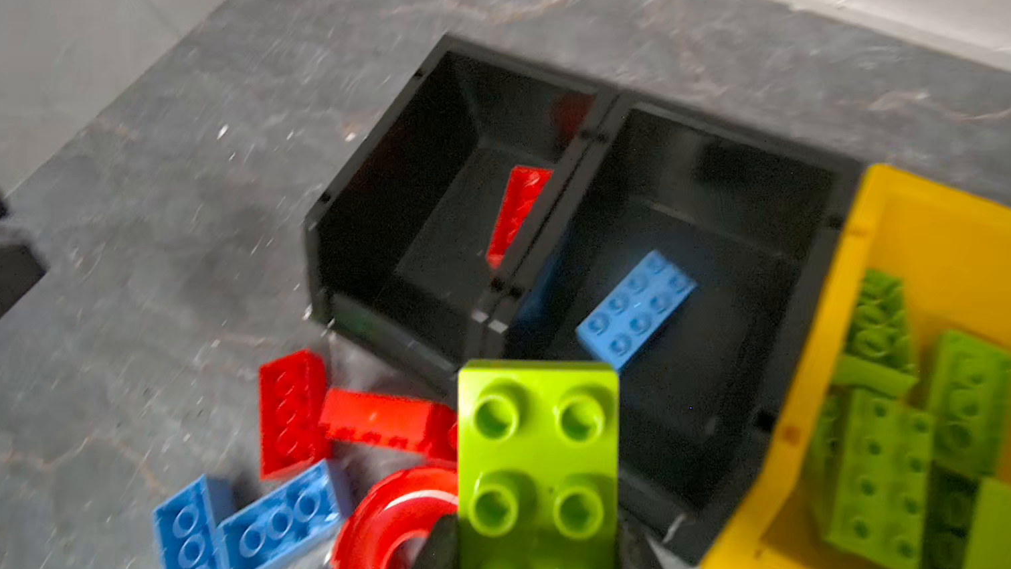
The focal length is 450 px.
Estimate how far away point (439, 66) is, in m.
0.271
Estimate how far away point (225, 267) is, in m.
0.341
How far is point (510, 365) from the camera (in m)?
0.087
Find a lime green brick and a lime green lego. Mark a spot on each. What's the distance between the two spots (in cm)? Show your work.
Lime green brick: pixel (879, 360), depth ≈ 20.7 cm
Lime green lego: pixel (977, 371), depth ≈ 21.8 cm
Offset across the image ≈ 5.6 cm
Depth offset = 21.8 - 20.7 = 1.1 cm
Distance = sqrt(offset across the image^2 + depth offset^2) = sqrt(5.6^2 + 1.1^2) = 5.7 cm
